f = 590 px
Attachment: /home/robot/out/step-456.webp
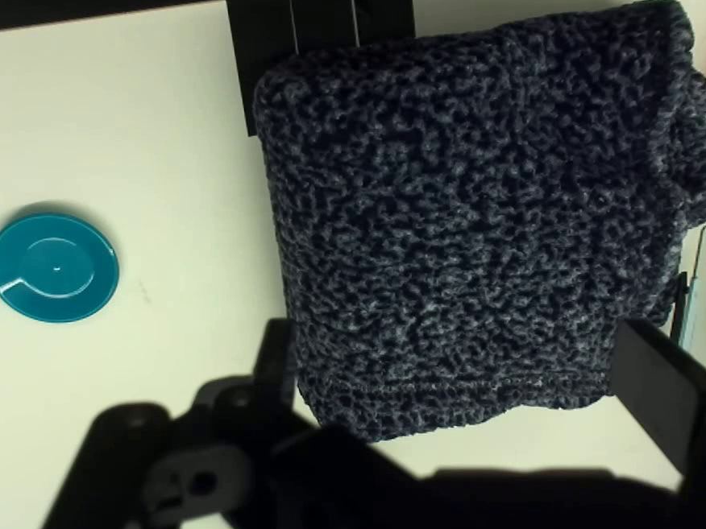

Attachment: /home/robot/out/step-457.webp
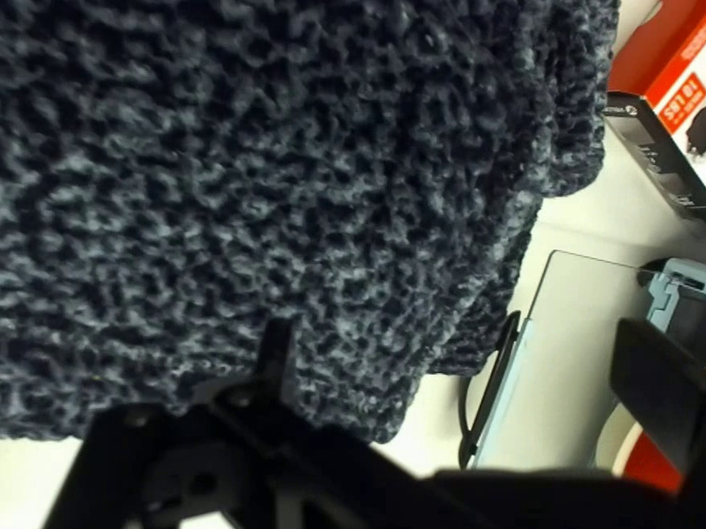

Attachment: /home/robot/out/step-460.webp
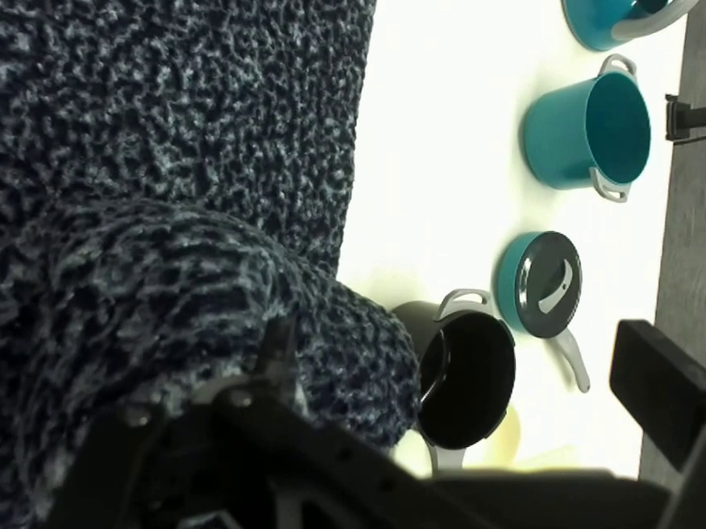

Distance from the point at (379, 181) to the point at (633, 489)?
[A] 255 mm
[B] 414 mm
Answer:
B
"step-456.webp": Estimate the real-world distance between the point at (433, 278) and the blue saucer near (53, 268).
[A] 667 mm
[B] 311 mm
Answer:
B
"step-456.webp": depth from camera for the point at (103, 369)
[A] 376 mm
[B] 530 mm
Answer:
B
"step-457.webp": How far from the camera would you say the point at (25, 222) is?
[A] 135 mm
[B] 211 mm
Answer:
B
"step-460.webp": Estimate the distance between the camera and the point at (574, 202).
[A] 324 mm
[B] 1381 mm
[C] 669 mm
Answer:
C
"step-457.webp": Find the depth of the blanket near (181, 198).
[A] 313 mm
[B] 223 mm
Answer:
B
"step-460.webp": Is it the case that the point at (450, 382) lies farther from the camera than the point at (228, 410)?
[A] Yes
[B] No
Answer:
A
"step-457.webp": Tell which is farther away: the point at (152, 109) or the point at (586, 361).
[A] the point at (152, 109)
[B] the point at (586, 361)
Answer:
B
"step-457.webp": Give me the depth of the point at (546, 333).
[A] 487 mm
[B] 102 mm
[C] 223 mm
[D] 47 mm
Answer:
A
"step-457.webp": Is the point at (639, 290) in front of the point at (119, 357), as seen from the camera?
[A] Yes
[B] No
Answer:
B
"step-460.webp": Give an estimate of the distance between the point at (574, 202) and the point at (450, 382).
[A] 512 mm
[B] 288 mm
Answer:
B
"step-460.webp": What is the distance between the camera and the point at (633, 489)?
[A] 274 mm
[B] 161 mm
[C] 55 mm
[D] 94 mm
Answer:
D
